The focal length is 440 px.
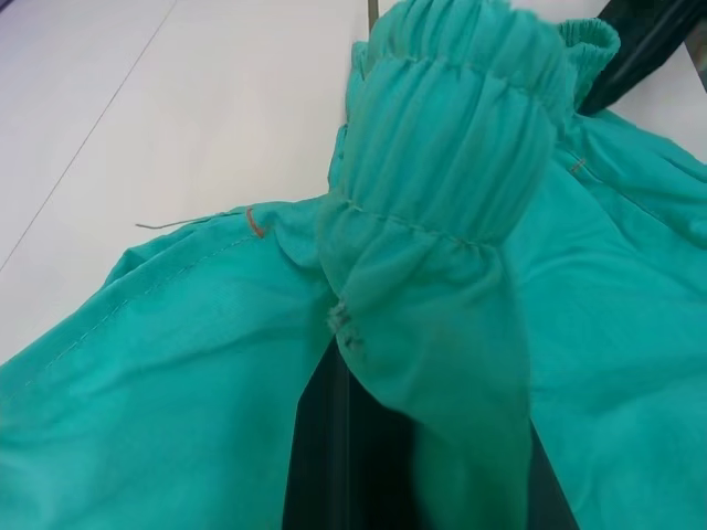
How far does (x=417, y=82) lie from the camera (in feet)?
0.206

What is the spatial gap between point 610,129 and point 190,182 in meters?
0.204

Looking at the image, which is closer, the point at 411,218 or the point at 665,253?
the point at 411,218

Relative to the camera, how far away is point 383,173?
64mm

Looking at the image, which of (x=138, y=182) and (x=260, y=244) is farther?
(x=138, y=182)

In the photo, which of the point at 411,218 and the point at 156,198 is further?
the point at 156,198

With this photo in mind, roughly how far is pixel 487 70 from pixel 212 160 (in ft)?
0.690

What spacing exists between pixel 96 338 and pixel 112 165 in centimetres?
17.3

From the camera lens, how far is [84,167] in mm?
257

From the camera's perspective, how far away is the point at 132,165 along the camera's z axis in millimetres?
251

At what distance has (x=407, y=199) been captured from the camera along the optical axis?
0.207ft

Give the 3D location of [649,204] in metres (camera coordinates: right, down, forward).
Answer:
(0.114, -0.024, 0.168)

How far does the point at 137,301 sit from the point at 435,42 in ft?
0.331

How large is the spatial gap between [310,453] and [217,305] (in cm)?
6.4

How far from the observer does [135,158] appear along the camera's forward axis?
10.02 inches

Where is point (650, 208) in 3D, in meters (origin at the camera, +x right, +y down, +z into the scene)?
(0.114, -0.023, 0.167)

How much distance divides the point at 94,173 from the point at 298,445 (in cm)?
25.3

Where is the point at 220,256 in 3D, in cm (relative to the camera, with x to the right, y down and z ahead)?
(-3.7, -0.3, 12.1)

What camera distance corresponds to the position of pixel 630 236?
16.3cm

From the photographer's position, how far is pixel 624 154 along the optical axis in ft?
0.570

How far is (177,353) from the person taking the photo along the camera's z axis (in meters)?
0.113

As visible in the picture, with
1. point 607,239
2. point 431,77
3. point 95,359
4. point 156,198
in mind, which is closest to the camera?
point 431,77

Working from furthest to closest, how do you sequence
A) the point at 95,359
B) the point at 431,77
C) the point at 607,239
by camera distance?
the point at 607,239 > the point at 95,359 > the point at 431,77
